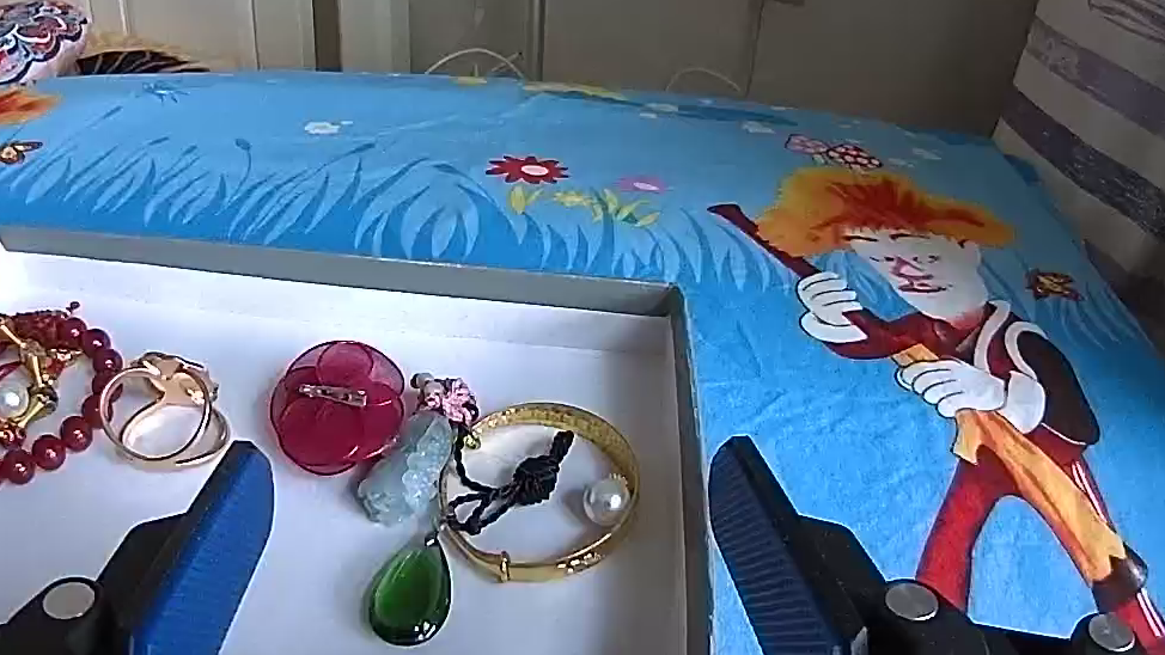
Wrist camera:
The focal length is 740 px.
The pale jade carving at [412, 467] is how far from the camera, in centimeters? 19.9 centimeters
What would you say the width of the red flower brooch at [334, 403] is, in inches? 1.7 inches
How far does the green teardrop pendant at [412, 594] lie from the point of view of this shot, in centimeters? 17.5 centimeters
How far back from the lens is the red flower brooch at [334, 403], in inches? 8.2 inches
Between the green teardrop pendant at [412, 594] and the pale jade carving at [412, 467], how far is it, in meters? 0.037 meters
